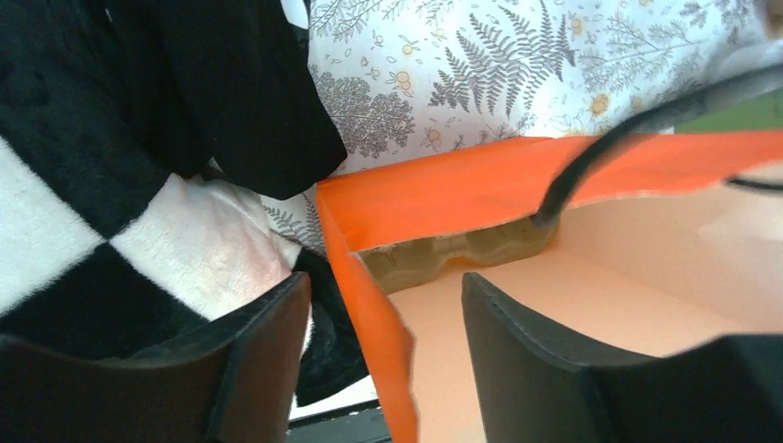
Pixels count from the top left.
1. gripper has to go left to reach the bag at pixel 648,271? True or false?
False
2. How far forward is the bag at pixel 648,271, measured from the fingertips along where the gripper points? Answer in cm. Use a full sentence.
Moving straight along its axis, the tool tip reaches the level of the bag at pixel 648,271 after 6.9 cm.
